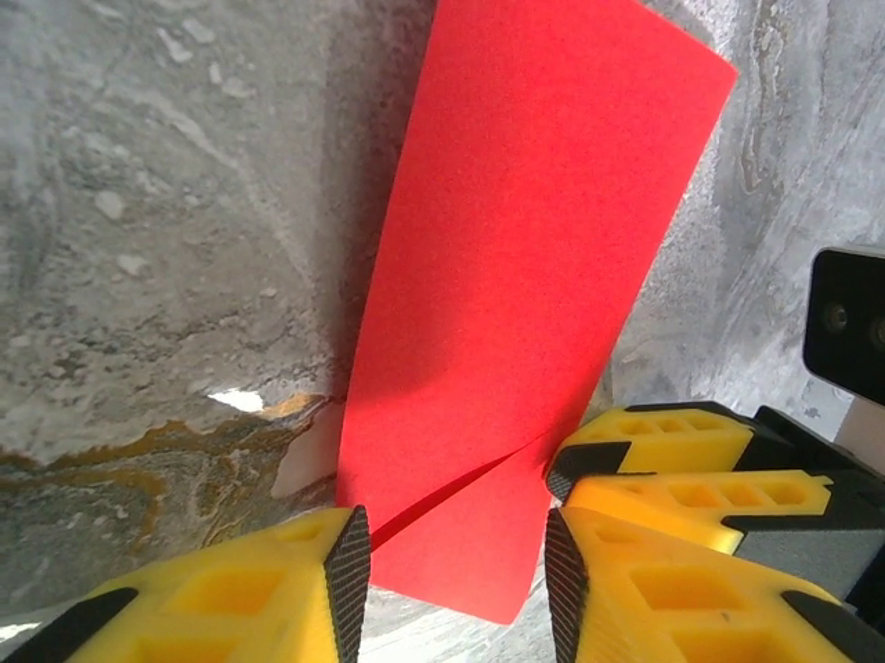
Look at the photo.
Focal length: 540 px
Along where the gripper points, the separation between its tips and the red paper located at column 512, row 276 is 3 centimetres.
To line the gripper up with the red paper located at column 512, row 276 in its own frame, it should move 1 centimetre to the right and 4 centimetres up.
